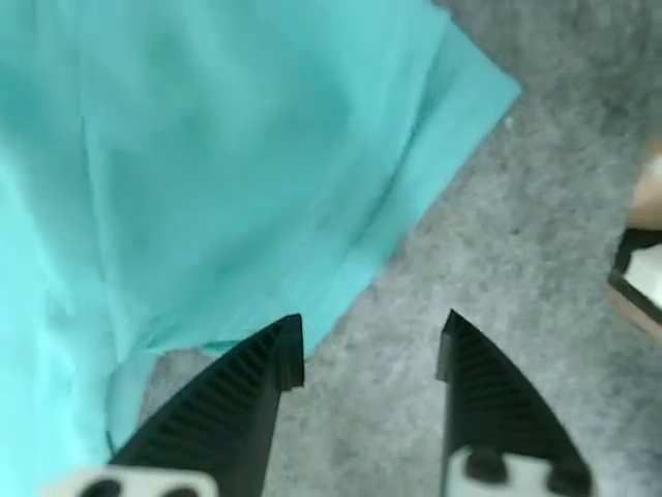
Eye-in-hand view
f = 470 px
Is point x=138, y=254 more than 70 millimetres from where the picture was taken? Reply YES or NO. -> YES
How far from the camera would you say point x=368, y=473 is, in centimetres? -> Close to 18.0 centimetres.
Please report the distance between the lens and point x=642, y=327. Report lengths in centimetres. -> 15.1 centimetres from the camera.
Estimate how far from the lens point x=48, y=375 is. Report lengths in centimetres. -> The camera is 16.5 centimetres from point x=48, y=375.
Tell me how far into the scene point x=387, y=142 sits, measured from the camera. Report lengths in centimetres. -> The camera is 13.3 centimetres from point x=387, y=142.
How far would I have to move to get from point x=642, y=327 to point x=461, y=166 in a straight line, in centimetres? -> approx 8.1 centimetres
